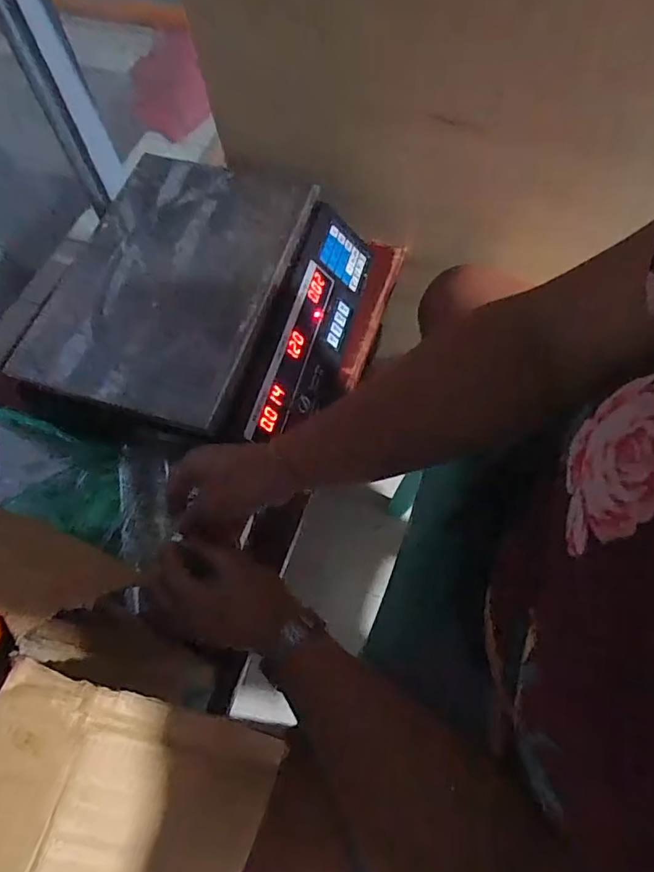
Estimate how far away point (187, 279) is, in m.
0.510
